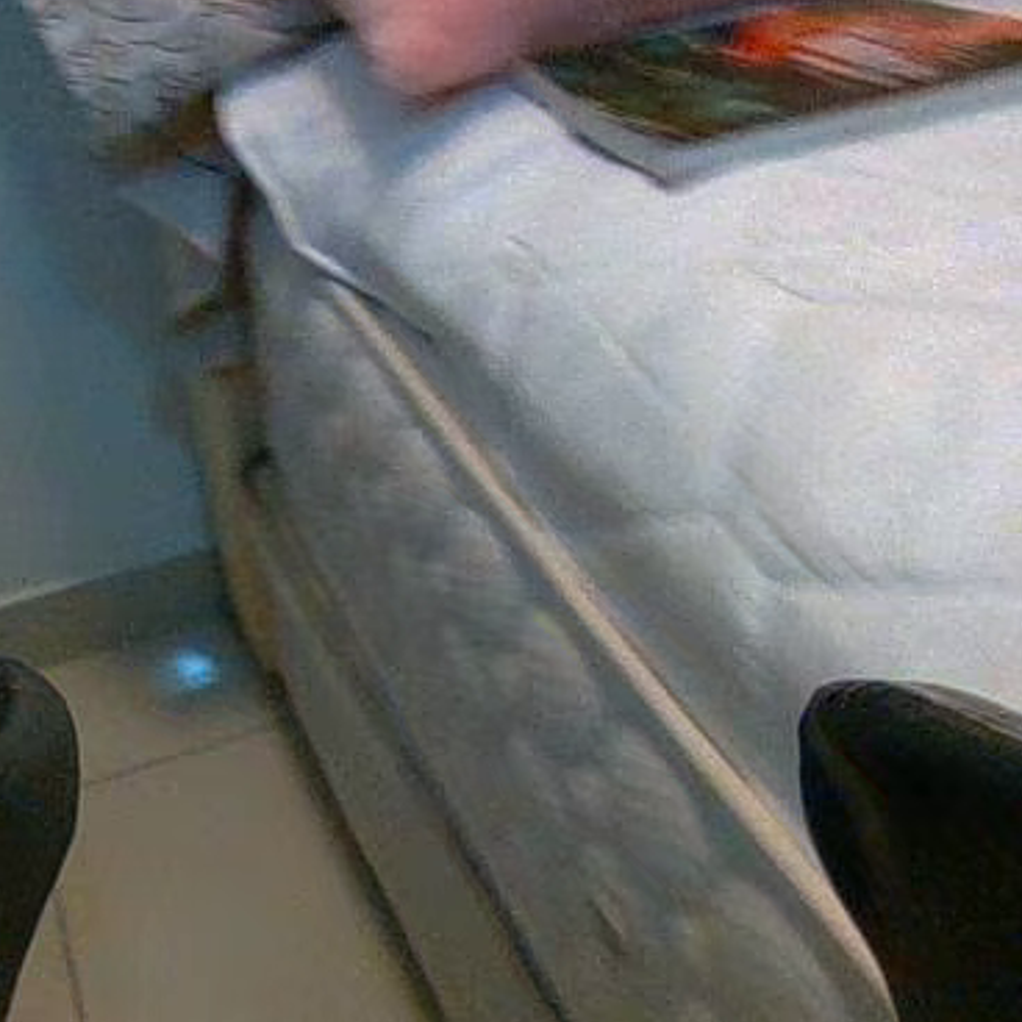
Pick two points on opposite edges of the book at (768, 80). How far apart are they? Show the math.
Physical span ≈ 21.4 cm
Opposite edges: (569, 130), (1014, 19)
Apparent span = √((1014 − 569)² + (130 − 19)²) = 459 px
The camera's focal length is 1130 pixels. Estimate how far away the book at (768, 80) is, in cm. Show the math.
Depth = focal length × physical span / apparent span = 1130 × 21.4 / 459 = 52.7 cm
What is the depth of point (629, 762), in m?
0.377
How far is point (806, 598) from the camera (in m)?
0.314
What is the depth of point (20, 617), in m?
1.050
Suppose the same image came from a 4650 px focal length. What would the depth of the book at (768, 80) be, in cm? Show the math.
Depth = focal length × physical span / apparent span = 4650 × 21.4 / 459 = 216.8 cm
